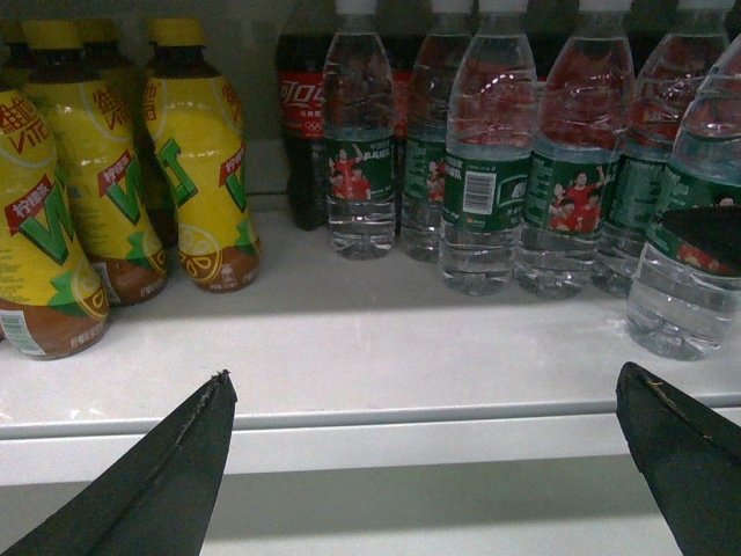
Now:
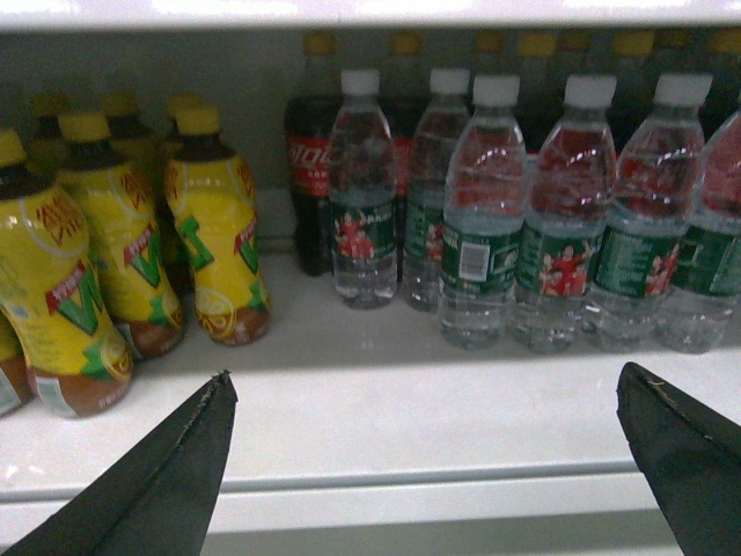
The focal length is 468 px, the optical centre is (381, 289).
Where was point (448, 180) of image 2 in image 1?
[451, 103]
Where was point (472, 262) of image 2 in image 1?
[477, 193]
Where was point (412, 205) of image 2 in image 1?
[412, 142]
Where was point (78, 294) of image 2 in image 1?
[43, 214]
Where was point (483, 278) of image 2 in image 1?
[488, 211]
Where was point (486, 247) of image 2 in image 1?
[493, 175]
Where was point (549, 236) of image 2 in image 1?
[561, 162]
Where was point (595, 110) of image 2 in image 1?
[612, 16]
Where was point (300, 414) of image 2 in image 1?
[290, 355]
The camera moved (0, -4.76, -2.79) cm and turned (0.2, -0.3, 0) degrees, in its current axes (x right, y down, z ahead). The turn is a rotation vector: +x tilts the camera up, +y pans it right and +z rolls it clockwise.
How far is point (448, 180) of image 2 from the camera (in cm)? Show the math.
Match in image 1: (451, 103)
Lens distortion: small
With the camera's turn undone = (451, 103) rotated by (-0.2, 0.3, 0) degrees = (453, 105)
Parallax in y = 105 - 180 = -75 px
Pixels from centre = 105 - 289 = -184 px
Depth = (focal length * move down - pixels from centre * move ahead) / parallax = (468 * (-4.76) - (-184) * (-2.79)) / (-75) = (-2227.68 - 513.36) / (-75) = -2741.04 / (-75) = 36.5 cm
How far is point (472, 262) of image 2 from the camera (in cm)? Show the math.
Match in image 1: (477, 193)
Lens distortion: small
With the camera's turn undone = (477, 193) rotated by (-0.2, 0.3, 0) degrees = (479, 195)
Parallax in y = 195 - 262 = -67 px
Pixels from centre = 195 - 289 = -94 px
Depth = (focal length * move down - pixels from centre * move ahead) / parallax = (468 * (-4.76) - (-94) * (-2.79)) / (-67) = (-2227.68 - 262.26) / (-67) = -2489.94 / (-67) = 37.2 cm
